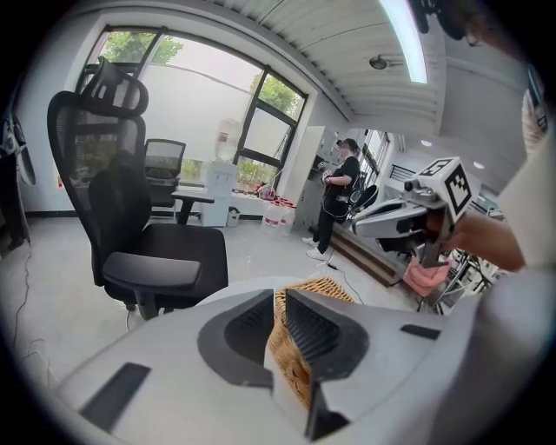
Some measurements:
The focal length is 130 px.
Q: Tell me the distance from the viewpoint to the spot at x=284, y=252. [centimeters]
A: 174cm
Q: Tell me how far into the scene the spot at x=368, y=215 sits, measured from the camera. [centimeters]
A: 18cm
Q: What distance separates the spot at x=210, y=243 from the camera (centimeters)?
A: 65cm
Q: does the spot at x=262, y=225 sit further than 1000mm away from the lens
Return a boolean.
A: true
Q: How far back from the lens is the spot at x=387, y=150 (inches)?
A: 200in
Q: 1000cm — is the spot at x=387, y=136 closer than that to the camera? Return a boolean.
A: true
